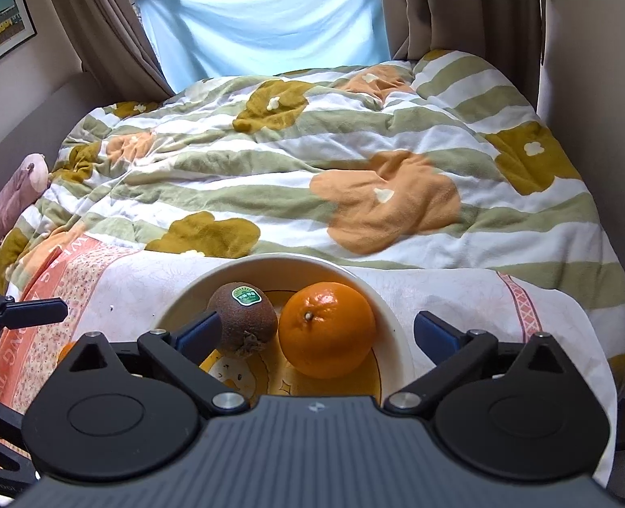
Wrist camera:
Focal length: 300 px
**Question:** I need to know which of the spot at pixel x=213, y=163 and the spot at pixel x=223, y=230 is farther from the camera.
**Answer:** the spot at pixel x=213, y=163

**Question:** Say the depth of the spot at pixel x=218, y=184. Measure in inches.
**Answer:** 26.2 inches

**Question:** What is the distance between the camera and the spot at pixel x=230, y=159 in inches?
**Answer:** 27.0 inches

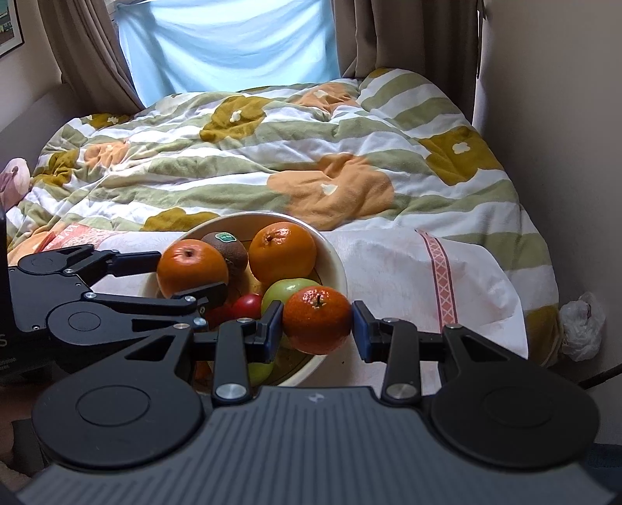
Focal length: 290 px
**Question:** I need to know which of the spot at pixel x=199, y=64 and the spot at pixel x=392, y=427 is farther from the camera.
**Answer:** the spot at pixel x=199, y=64

**Question:** Say the depth of the spot at pixel x=114, y=96. Measure in inches.
**Answer:** 45.2 inches

**Question:** What is the distance between the camera and the spot at pixel x=463, y=30 in inches?
**Answer:** 32.0 inches

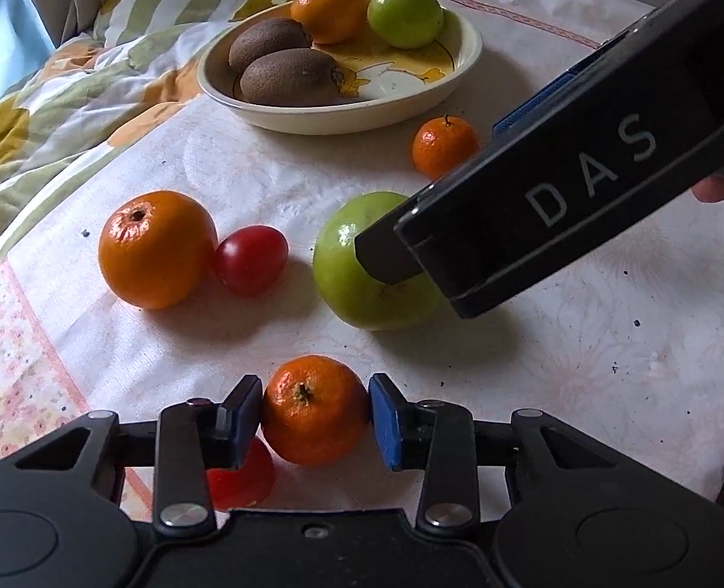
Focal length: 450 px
**Question:** I need to know which of the spot at pixel x=253, y=116 and the spot at pixel x=325, y=433 is farther from the camera.
**Answer:** the spot at pixel x=253, y=116

**Question:** Say the depth of the spot at pixel x=276, y=343. Measure in inches.
**Answer:** 7.3 inches

**Question:** What is the distance between the camera and the spot at pixel x=316, y=331 in inches?
**Answer:** 7.3 inches

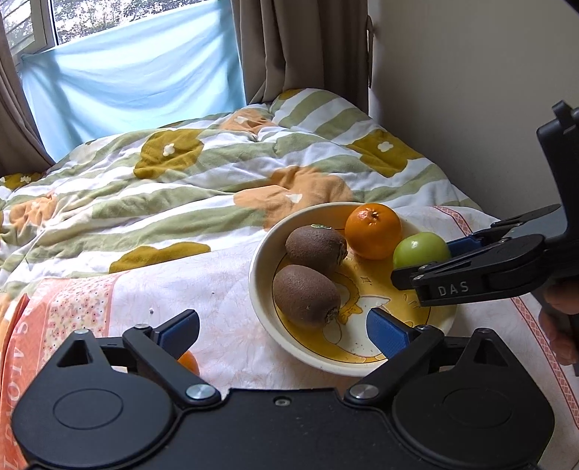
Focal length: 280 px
**Question:** I need to know which of the spot at pixel x=91, y=194 and the spot at pixel x=56, y=292 is farther from the camera.
**Answer:** the spot at pixel x=91, y=194

**Question:** Say the depth of the spot at pixel x=228, y=260. Measure in inches.
**Answer:** 11.9 inches

**Question:** What is the distance between the camera and the spot at pixel x=393, y=239 in inches?
**Answer:** 10.2 inches

